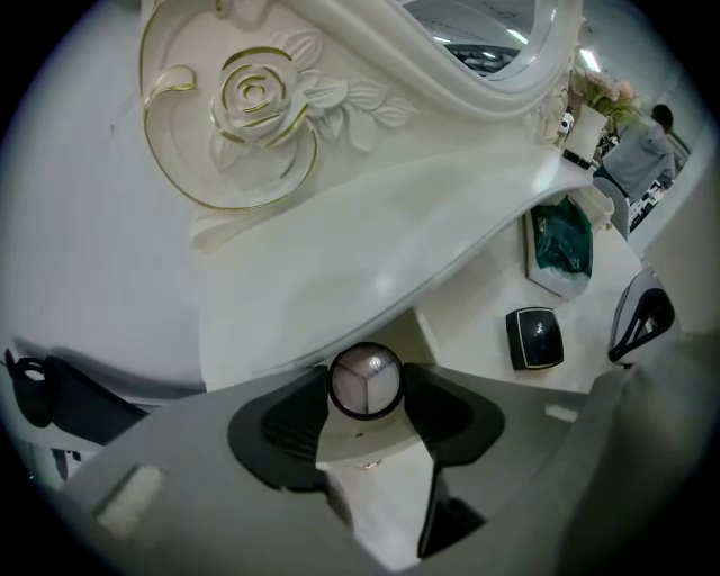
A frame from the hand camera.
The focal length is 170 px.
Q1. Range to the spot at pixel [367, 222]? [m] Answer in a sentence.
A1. Seen from the camera, the spot at pixel [367, 222] lies at a depth of 0.129 m.

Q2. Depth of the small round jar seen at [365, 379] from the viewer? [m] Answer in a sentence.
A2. In camera coordinates, the small round jar seen at [365, 379] has a depth of 0.094 m.

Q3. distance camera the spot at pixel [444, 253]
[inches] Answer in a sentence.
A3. Looking through the camera, the spot at pixel [444, 253] is about 4.0 in away.

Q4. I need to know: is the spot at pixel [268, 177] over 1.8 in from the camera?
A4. yes

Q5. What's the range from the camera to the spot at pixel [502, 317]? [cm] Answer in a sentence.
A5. The depth of the spot at pixel [502, 317] is 15.9 cm.

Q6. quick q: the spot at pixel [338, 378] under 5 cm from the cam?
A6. no

